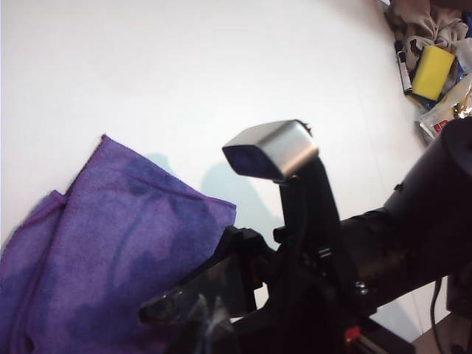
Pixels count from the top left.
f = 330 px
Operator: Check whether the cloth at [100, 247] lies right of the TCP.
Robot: No
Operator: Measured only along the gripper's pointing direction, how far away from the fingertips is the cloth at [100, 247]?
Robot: Something like 12.6 centimetres.
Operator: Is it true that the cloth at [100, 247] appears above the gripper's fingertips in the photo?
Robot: Yes.
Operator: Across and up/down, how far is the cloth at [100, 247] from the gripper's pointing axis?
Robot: Move 9.6 centimetres to the left and 8.5 centimetres down.
